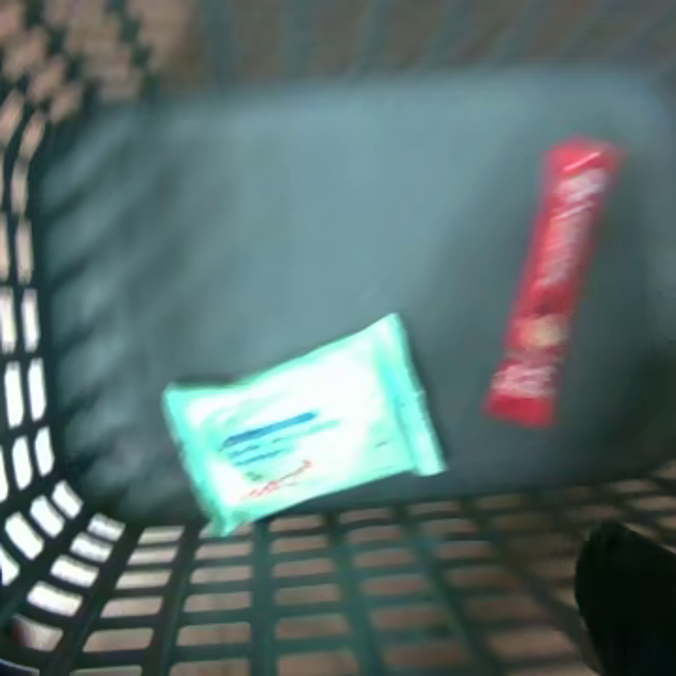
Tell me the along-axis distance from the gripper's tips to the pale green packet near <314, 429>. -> 0.191 metres
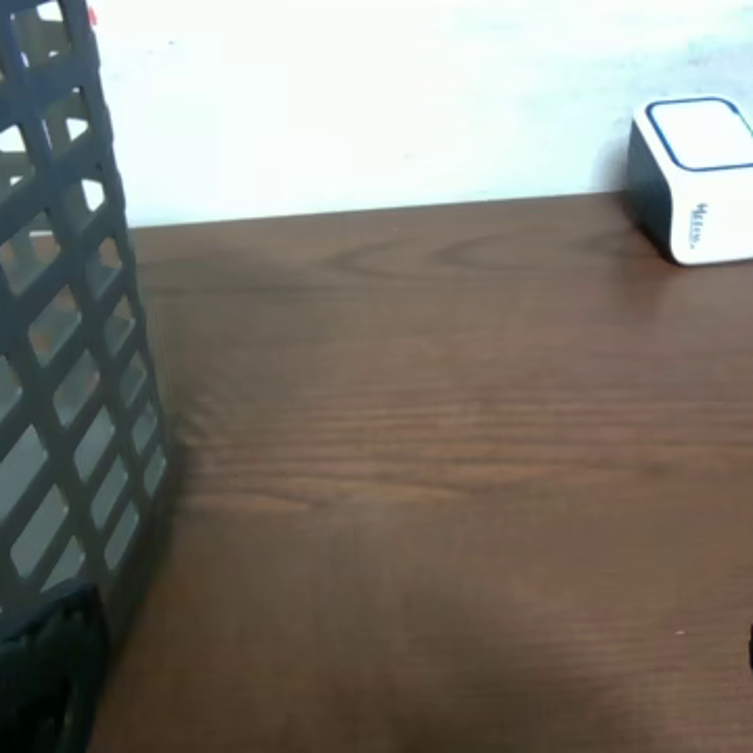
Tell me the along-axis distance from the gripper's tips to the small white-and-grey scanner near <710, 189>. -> 0.392 metres
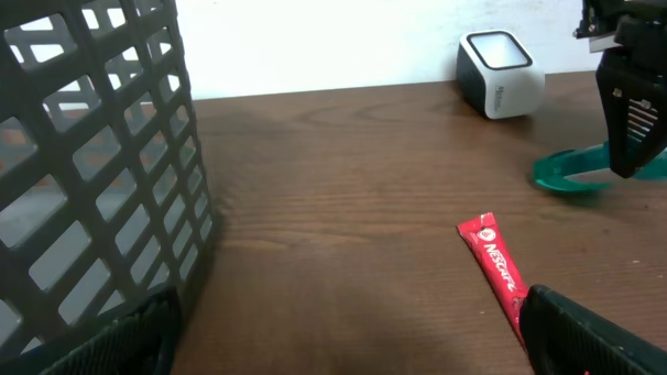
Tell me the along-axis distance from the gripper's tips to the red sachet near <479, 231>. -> 0.190 metres
